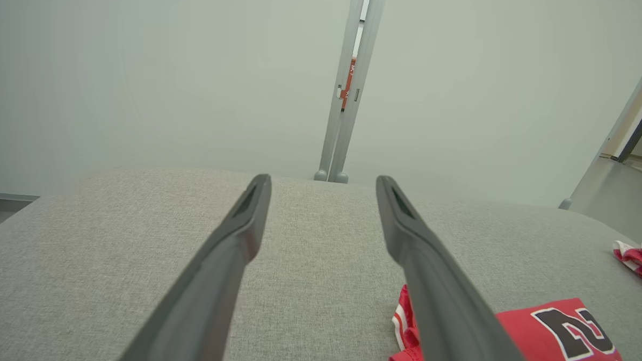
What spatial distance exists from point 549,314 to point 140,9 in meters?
0.88

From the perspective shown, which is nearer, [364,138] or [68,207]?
[68,207]

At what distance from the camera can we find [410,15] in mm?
648

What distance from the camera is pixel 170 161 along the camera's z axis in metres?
0.76

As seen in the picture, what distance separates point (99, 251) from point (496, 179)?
1088 millimetres

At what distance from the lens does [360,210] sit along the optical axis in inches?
16.20

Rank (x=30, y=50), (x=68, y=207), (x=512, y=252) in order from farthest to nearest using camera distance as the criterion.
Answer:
(x=30, y=50), (x=512, y=252), (x=68, y=207)

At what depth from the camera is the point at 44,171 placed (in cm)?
71.4

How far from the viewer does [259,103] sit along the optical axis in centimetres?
71.0

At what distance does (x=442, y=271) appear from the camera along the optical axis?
0.07m

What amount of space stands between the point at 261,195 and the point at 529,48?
0.97 m

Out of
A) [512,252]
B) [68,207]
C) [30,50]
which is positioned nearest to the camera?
[68,207]

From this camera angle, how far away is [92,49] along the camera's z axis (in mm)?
593

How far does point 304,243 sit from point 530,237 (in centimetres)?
38.2

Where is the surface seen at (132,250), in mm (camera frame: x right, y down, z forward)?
(-198, 74, 270)

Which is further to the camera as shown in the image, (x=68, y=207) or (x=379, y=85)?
(x=379, y=85)

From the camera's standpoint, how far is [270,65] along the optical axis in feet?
2.19

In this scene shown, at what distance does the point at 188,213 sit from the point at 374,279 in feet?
0.80

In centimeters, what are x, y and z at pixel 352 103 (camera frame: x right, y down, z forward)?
(9.2, -22.2, 74.3)

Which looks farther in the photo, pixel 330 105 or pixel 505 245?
pixel 330 105

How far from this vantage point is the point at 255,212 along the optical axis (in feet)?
0.28

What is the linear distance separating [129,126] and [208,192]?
1.640ft

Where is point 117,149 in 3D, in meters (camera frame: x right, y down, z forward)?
(-0.579, -0.088, 0.717)
